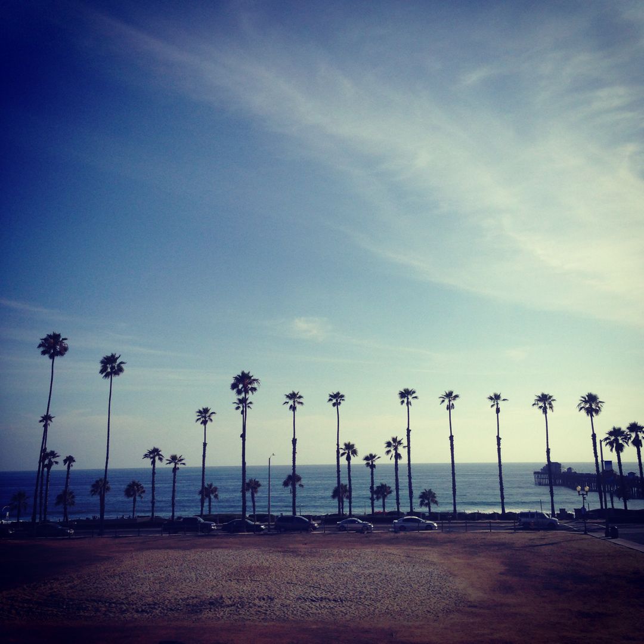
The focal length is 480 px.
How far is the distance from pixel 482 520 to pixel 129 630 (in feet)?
177

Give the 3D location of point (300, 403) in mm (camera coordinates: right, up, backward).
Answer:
(-3530, -13202, -78250)

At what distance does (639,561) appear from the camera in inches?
1299

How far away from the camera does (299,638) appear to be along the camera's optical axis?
20.7 metres

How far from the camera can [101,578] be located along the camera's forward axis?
30.9 m

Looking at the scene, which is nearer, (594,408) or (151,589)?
(151,589)

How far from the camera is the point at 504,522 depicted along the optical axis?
62.8 meters

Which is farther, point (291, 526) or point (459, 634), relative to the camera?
point (291, 526)

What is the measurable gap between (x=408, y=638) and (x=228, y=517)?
61.8 m

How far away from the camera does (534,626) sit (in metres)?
21.5

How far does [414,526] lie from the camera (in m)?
54.1

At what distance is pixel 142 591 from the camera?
2811 centimetres

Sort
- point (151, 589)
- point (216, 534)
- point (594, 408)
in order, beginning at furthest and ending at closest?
point (594, 408) → point (216, 534) → point (151, 589)

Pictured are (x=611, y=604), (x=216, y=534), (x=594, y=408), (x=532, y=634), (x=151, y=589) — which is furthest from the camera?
(x=594, y=408)

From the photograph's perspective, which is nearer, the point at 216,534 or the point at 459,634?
the point at 459,634

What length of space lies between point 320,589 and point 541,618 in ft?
39.2

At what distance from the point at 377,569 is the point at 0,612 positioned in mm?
21874

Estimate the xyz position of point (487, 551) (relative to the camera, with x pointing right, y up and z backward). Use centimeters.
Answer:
(1354, -1876, -3947)

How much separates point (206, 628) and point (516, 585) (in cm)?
1785

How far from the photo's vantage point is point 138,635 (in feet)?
70.1

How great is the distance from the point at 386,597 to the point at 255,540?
23879 millimetres

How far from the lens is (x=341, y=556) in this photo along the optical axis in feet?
123

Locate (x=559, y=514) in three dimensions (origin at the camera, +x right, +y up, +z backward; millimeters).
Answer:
(33955, -27479, -68938)
